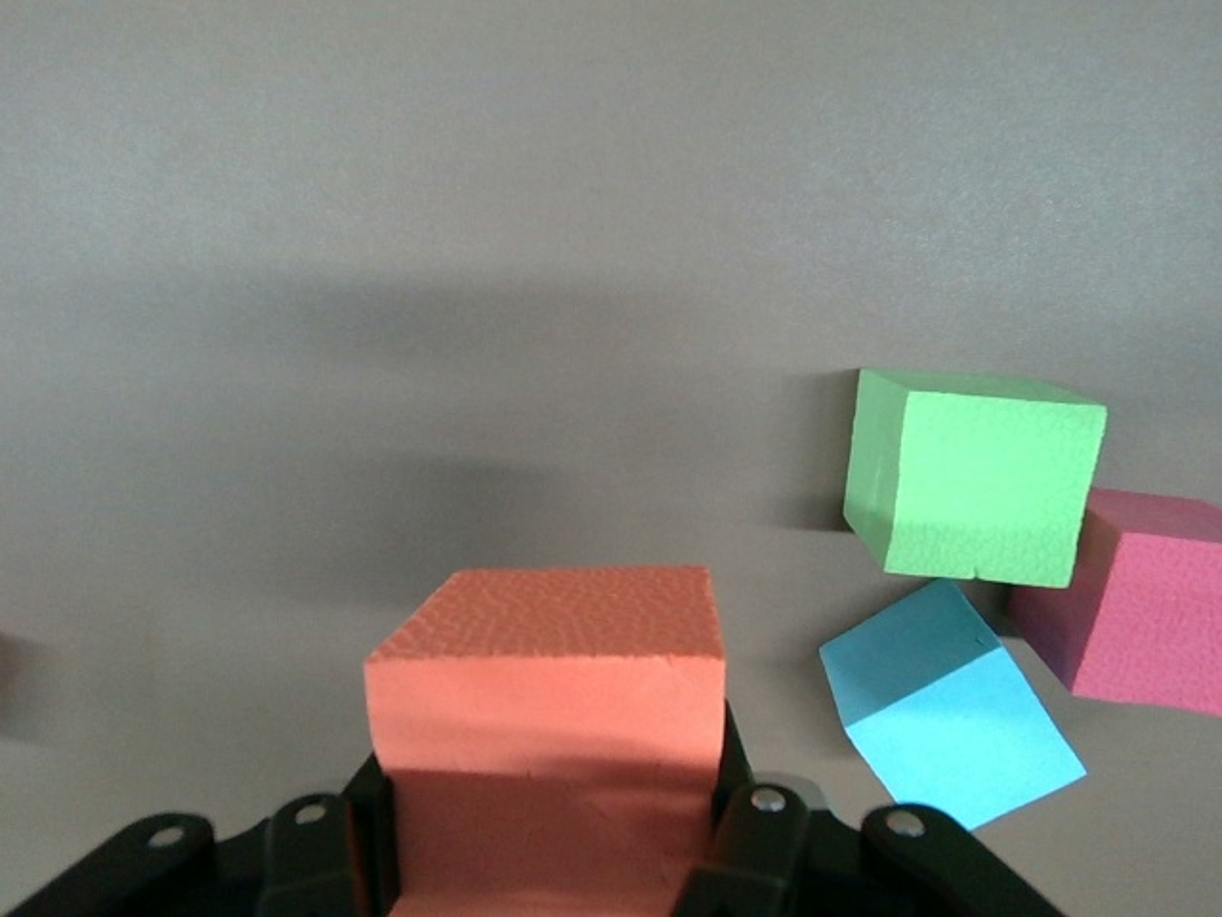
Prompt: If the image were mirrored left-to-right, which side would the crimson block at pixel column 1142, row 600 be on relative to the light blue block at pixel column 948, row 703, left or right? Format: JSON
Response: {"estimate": "left"}

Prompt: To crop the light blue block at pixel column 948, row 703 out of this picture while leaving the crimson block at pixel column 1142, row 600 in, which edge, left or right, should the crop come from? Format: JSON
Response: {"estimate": "left"}

